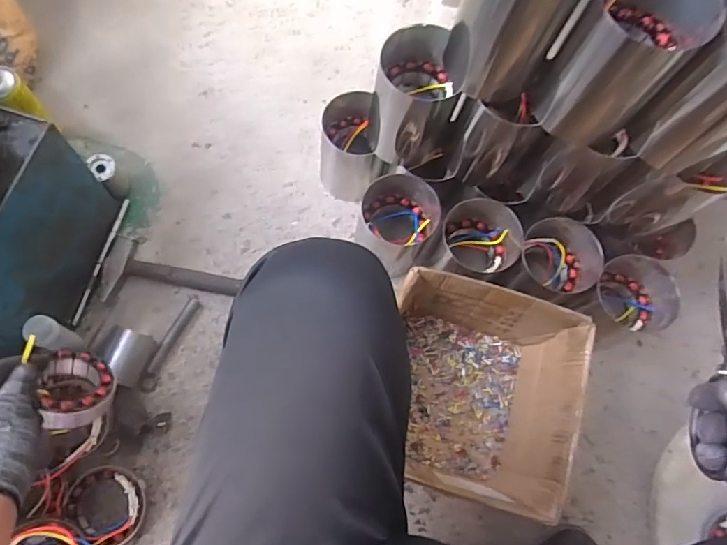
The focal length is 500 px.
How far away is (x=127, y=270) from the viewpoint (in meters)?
0.84

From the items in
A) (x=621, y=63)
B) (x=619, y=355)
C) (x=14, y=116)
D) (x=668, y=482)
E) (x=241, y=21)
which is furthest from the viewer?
(x=241, y=21)

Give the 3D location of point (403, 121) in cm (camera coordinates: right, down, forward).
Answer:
(5.5, -21.8, 74.7)

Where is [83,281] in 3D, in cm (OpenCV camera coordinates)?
(-47.9, 1.6, 82.2)

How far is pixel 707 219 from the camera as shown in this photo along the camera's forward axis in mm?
1071

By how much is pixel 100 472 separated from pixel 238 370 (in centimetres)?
50.7

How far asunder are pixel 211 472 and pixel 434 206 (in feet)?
1.86

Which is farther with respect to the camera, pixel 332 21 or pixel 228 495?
pixel 332 21

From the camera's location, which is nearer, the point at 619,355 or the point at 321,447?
the point at 321,447

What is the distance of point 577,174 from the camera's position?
0.78 m

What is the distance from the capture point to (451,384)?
0.85 m

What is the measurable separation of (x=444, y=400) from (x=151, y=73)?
850 millimetres

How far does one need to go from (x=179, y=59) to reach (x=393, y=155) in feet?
1.75

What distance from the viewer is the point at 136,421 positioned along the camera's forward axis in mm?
763

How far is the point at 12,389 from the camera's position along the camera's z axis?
45.0cm

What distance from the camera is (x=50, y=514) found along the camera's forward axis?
2.232 feet

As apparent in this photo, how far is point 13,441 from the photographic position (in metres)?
0.42

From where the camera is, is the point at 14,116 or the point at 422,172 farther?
the point at 422,172

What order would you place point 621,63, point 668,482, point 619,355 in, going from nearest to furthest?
point 621,63
point 668,482
point 619,355

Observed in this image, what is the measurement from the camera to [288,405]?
37.3cm

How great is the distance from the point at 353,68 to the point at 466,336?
0.60 metres

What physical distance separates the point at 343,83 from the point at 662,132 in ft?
1.98

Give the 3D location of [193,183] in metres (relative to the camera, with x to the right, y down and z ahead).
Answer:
(-0.323, -0.166, 0.934)
